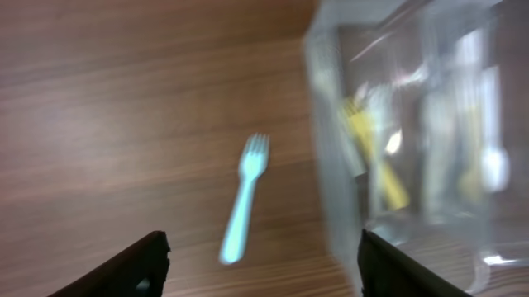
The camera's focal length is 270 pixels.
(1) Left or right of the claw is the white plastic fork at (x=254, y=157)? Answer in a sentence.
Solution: The side of the gripper that the white plastic fork at (x=254, y=157) is on is the left.
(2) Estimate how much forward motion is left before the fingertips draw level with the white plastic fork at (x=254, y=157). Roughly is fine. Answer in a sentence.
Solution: In the gripper's forward direction, the gap from the tips to the white plastic fork at (x=254, y=157) measures 21 cm.
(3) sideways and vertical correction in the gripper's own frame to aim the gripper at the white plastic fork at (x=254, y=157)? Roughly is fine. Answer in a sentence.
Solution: Aligning the claw with the white plastic fork at (x=254, y=157) in the tool frame takes 1 cm to the left and 8 cm down.
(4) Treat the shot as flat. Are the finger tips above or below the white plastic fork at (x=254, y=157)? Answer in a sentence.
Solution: The finger tips appear below the white plastic fork at (x=254, y=157) in the shot.
